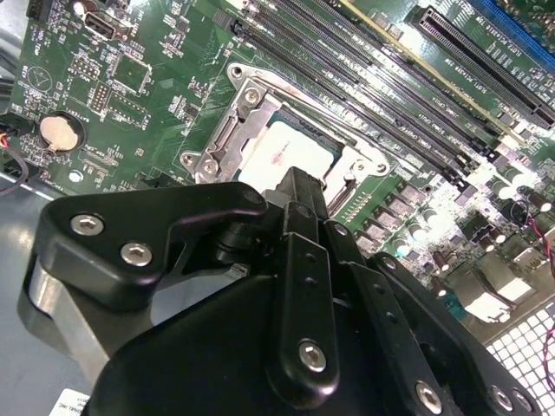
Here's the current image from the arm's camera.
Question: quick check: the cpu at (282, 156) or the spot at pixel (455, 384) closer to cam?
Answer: Comparing the cpu at (282, 156) and the spot at pixel (455, 384), the smaller distance from the camera belongs to the spot at pixel (455, 384).

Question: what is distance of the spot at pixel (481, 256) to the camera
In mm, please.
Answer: Measured from the camera, the spot at pixel (481, 256) is 227 mm away.

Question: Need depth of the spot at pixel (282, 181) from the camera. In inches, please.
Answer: In camera coordinates, the spot at pixel (282, 181) has a depth of 6.2 in.

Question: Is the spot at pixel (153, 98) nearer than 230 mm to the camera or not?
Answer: yes

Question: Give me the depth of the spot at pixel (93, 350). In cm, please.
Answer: The distance from the camera to the spot at pixel (93, 350) is 6.3 cm.

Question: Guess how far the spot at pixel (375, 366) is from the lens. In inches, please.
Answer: From the viewpoint of this photo, the spot at pixel (375, 366) is 2.9 in away.

